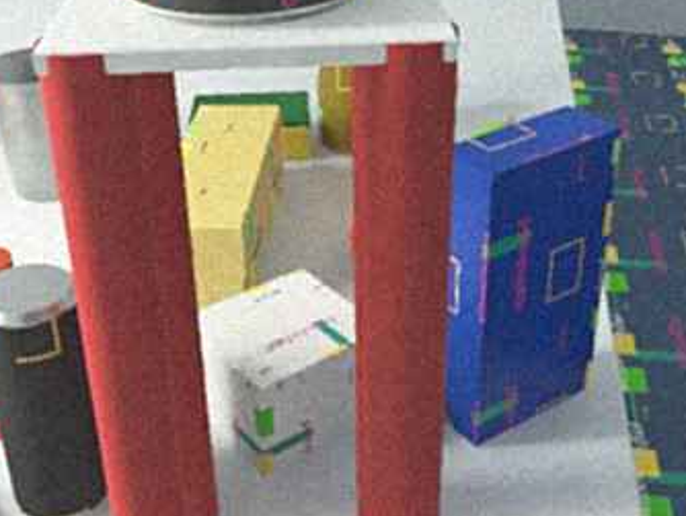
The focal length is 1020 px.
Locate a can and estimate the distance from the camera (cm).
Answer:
(42, 389), 49.7 cm

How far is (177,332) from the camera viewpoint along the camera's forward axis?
18.54 inches

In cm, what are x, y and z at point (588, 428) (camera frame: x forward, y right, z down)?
(60.7, 14.2, 9.8)

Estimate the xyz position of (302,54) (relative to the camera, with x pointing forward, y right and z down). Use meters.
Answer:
(0.306, -0.012, -0.062)

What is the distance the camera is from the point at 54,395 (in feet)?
1.647

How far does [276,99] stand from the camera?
0.929 meters

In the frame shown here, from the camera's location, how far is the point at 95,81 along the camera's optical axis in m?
0.305

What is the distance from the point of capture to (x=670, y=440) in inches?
67.33

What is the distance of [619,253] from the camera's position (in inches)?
86.64

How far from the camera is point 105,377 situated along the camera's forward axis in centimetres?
36.4

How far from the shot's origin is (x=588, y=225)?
1.853ft
